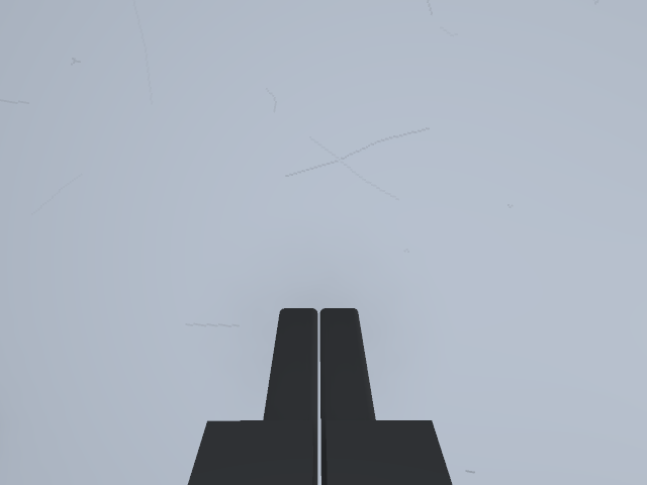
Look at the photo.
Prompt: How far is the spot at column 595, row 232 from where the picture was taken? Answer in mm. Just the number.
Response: 178

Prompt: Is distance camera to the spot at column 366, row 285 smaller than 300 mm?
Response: yes

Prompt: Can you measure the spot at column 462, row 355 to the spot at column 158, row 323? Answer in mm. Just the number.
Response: 115

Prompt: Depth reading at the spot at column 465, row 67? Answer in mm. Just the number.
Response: 177

